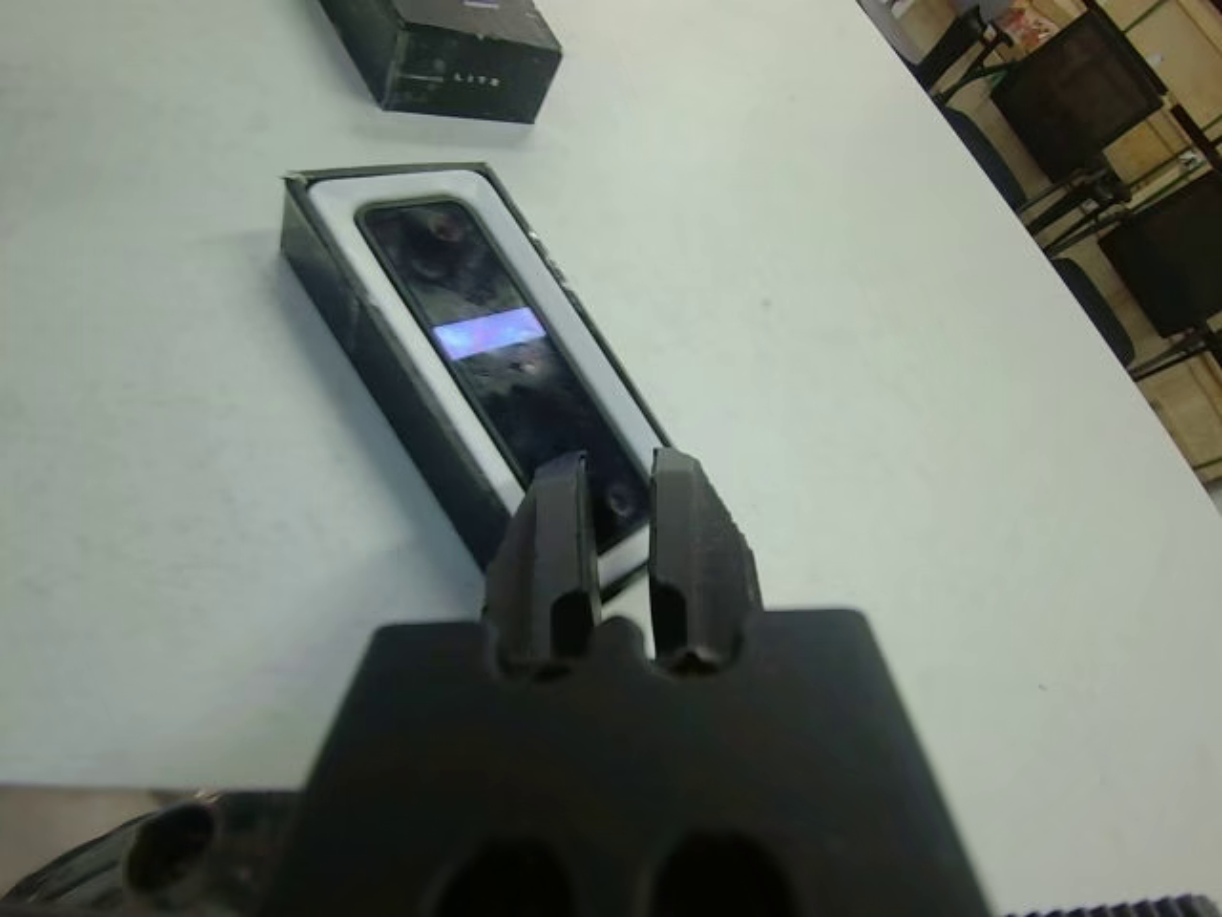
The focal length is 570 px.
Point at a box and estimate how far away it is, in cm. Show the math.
Location: (464, 58)
Endpoints: (356, 61), (558, 61)
Span in pixels = 558 − 356 = 202 px
Actual span ≈ 5.8 cm
Distance from the camera = focal length × actual span / span in pixels = 570 × 5.8 / 202 = 16.4 cm
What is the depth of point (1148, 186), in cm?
201.9
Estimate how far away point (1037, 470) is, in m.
0.303
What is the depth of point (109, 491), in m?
0.092
